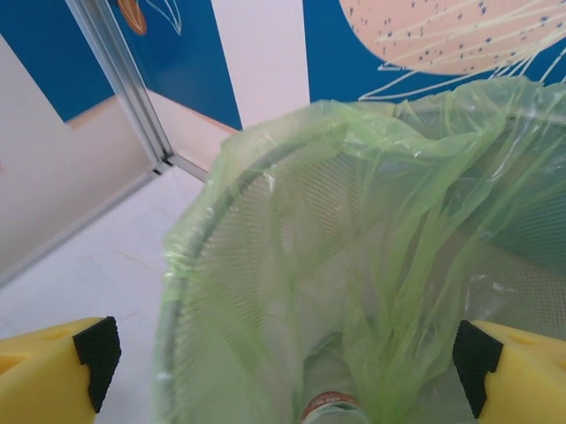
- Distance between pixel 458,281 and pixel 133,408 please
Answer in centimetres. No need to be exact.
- Roughly 36 cm in a straight line.
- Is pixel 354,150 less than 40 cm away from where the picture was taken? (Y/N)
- Y
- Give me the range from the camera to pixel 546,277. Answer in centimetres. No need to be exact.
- Roughly 25 cm.
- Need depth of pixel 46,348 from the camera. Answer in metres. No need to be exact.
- Somewhere near 0.07 m.
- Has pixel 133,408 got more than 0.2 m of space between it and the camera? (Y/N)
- Y
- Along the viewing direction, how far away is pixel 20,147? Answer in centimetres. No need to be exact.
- Around 53 cm.
